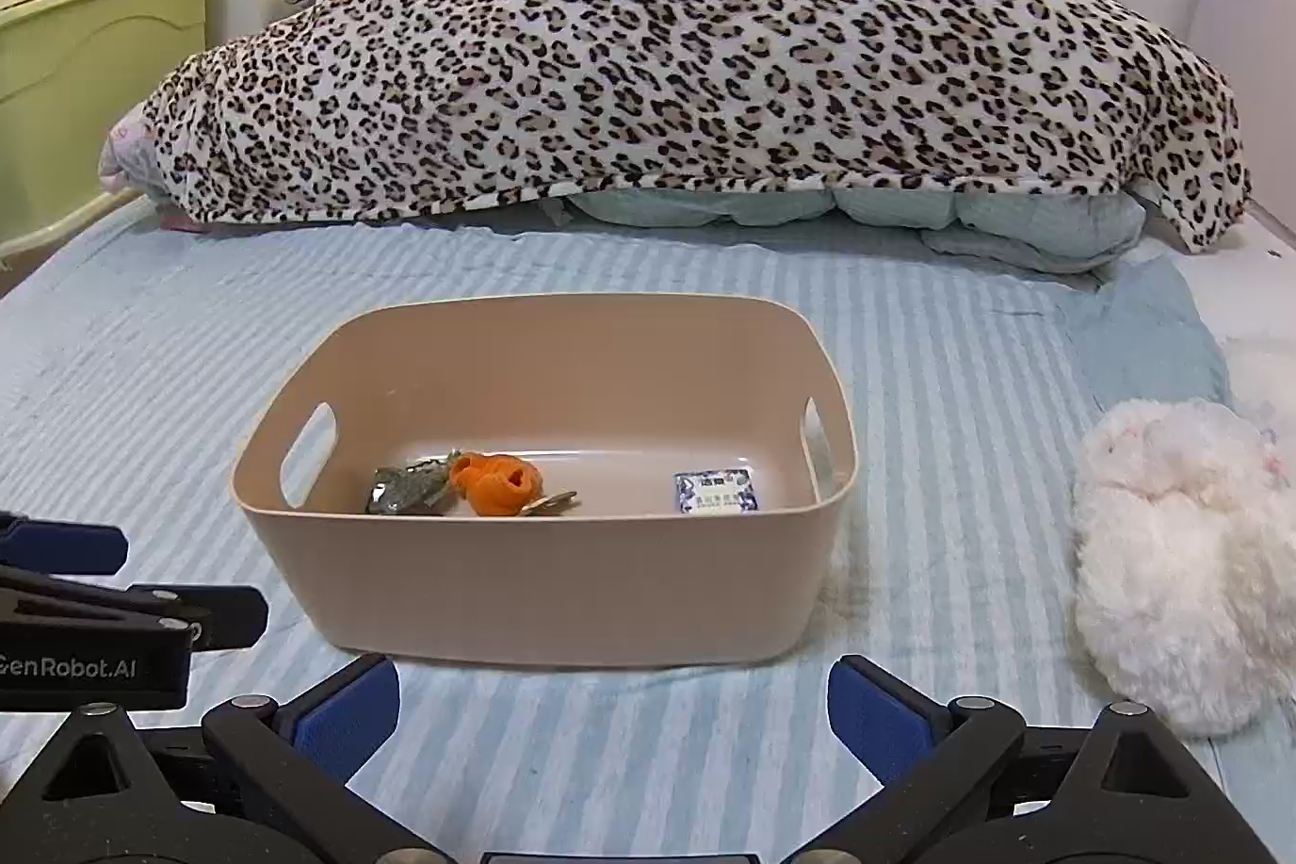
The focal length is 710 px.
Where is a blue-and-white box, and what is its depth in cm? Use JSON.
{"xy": [715, 492], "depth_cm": 42.2}
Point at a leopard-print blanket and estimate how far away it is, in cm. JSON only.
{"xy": [704, 57], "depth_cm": 59.6}
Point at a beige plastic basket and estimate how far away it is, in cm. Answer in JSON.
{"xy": [553, 594], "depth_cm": 30.3}
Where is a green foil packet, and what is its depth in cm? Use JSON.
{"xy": [407, 490], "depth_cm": 42.5}
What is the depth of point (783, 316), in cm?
40.5
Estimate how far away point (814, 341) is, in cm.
37.7
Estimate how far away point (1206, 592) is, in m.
0.26
